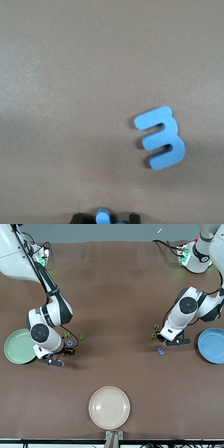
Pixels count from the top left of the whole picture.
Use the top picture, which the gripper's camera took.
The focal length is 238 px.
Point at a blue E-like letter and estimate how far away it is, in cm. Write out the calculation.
Location: (161, 138)
Endpoints: (150, 110), (171, 165)
Size in the image = sqrt((171 - 150)**2 + (165 - 110)**2) = 59 px
True size ~ 3.6 cm
Distance from the camera = focal length * true size / size in the image = 238 * 3.6 / 59 = 14.5 cm
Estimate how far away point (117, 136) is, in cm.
15.3
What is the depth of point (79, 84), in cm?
14.9
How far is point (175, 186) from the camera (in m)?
0.158
